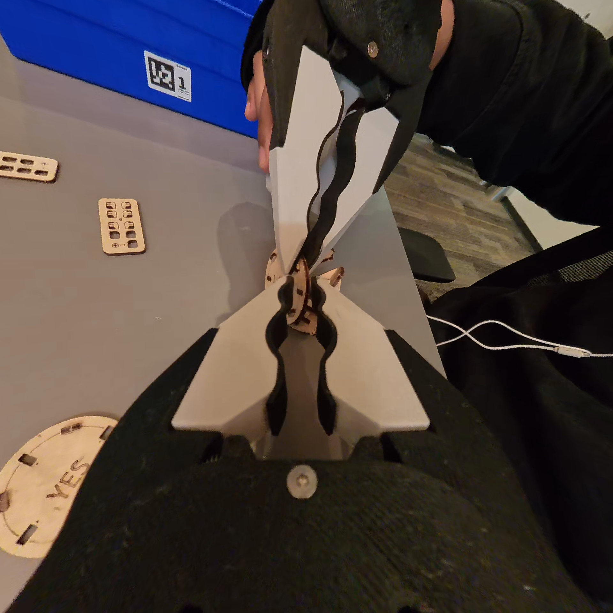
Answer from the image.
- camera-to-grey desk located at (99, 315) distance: 15.8 cm
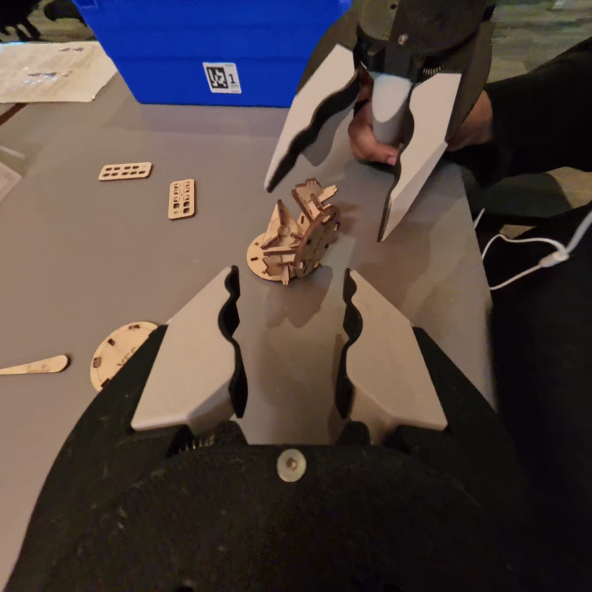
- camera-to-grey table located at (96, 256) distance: 22.1 cm
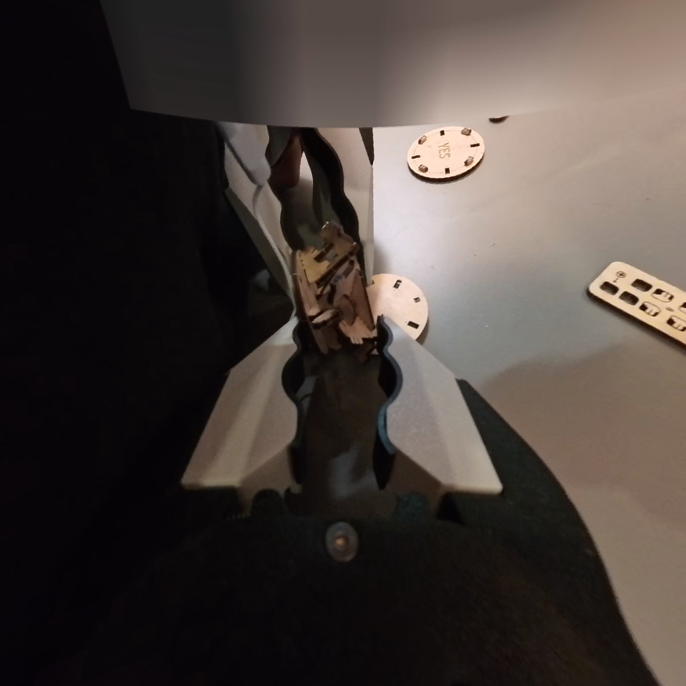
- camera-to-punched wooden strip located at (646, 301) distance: 14.0 cm
